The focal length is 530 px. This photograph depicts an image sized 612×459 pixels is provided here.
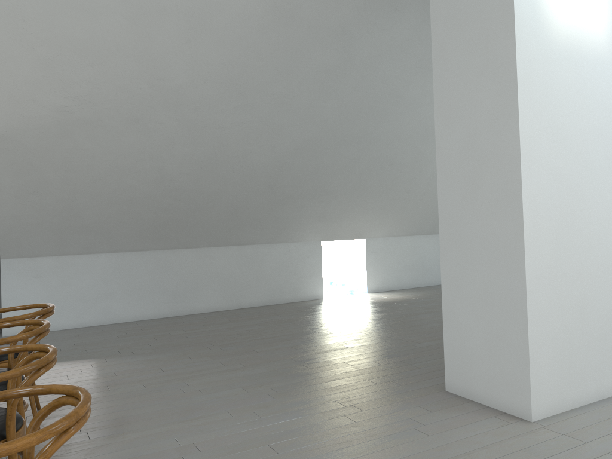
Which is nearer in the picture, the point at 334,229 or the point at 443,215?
the point at 443,215

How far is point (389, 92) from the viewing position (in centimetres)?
608

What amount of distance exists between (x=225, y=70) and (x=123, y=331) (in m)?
3.29

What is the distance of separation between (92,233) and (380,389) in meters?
4.17

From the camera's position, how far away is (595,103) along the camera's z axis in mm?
3479

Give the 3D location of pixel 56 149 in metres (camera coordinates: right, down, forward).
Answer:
(-2.44, -0.63, 5.19)

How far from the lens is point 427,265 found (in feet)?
30.8

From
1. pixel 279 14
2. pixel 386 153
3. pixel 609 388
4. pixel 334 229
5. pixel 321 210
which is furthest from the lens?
pixel 334 229

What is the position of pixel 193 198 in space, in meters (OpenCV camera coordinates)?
(-1.37, -0.18, 6.48)

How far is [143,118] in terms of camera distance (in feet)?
17.2

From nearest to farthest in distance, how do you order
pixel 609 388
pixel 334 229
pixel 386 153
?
pixel 609 388, pixel 386 153, pixel 334 229

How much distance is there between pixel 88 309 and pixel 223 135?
2.90 meters

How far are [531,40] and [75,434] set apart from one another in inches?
142

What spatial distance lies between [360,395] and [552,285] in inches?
57.6

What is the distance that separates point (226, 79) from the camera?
17.0ft

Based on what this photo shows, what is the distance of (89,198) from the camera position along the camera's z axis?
588 centimetres

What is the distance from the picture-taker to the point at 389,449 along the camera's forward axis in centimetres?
279

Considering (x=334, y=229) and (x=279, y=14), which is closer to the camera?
(x=279, y=14)

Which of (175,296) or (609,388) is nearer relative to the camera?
(609,388)

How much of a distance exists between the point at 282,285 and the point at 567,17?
5.57 metres

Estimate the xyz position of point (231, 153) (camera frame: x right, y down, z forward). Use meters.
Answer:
(-0.85, -0.69, 6.05)

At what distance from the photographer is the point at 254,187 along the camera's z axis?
22.0 ft

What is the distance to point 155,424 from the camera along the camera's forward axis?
3271mm
